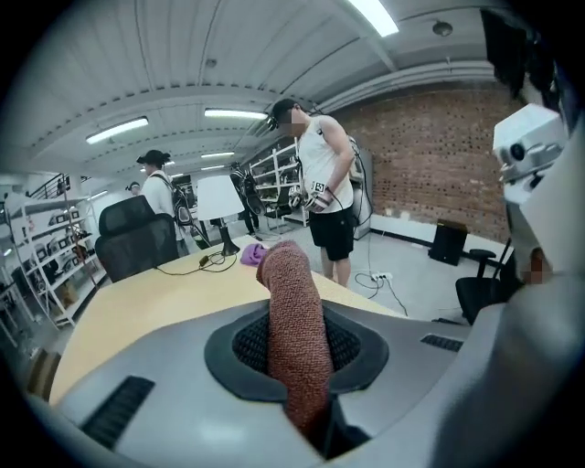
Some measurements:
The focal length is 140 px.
(1) Need depth of the surface at x=313, y=324 from the camera. (Unit: meters)
Solution: 0.069
(2) Find which of the surface at x=193, y=276 and the surface at x=288, y=222 lies farther from the camera.
Solution: surface at x=288, y=222
(3) dist the surface at x=193, y=276 to the surface at x=260, y=255? (Unit: meters)
Solution: 0.294
(4) What's the z-distance of the surface at x=169, y=228 from the camera? (Unit: meters)
Solution: 0.670
